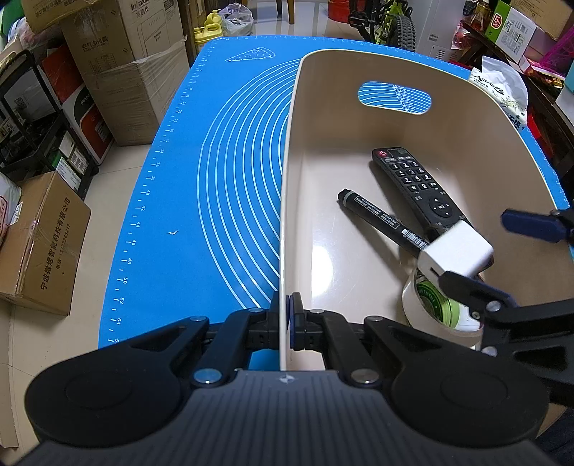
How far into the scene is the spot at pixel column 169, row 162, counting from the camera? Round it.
Estimated at 0.28 metres.
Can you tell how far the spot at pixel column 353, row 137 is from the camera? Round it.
Roughly 0.27 metres.
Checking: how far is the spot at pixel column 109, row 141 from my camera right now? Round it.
The spot at pixel column 109, row 141 sits about 0.89 metres away.
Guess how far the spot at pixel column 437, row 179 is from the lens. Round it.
0.27 metres from the camera.
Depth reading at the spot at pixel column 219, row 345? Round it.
Roughly 0.07 metres from the viewpoint.
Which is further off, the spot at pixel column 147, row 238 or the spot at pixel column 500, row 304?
The spot at pixel column 147, row 238.
